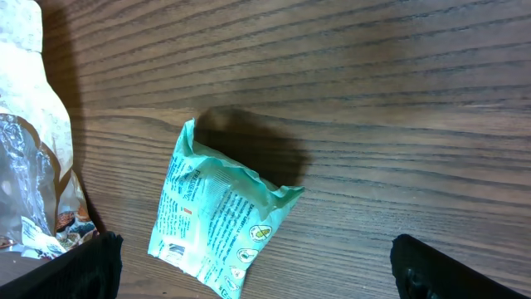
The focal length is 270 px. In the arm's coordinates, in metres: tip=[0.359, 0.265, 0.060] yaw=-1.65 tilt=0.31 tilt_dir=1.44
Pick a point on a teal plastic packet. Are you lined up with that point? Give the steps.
Teal plastic packet: at (224, 208)
Where the gripper would land: (299, 166)
Offset right in the picture ≈ -0.033 m
Offset up in the picture ≈ -0.016 m
Picture right, in the arm's axes = (cos(yaw), sin(yaw)) = (cos(-1.65), sin(-1.65)) = (-0.079, -0.997)
Picture up, in the arm's axes = (-sin(yaw), cos(yaw)) = (0.997, -0.079)
Move = offset right × picture right + offset up × picture up = -0.033 × (-0.079, -0.997) + (-0.016) × (0.997, -0.079) = (-0.013, 0.034) m
Goal = tip + move = (0.359, 0.265) + (-0.013, 0.034) = (0.346, 0.299) m
Distance to move = √((-0.013)² + 0.034²) = 0.036 m
Lined up (within 0.02 m)? 0.036 ≥ 0.02, so no
